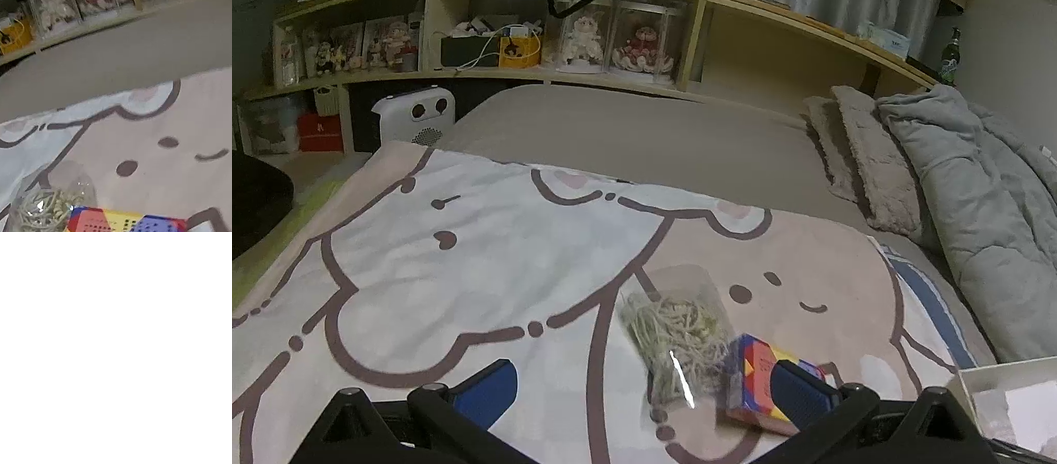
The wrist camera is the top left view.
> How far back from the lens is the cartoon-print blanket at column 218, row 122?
35.0 cm.
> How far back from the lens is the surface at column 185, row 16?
82.0 cm.
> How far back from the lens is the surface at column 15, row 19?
106.8 cm.
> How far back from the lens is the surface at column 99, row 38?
88.1 cm.
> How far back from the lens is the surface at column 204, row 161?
30.6 cm.
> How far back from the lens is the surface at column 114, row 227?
22.8 cm.
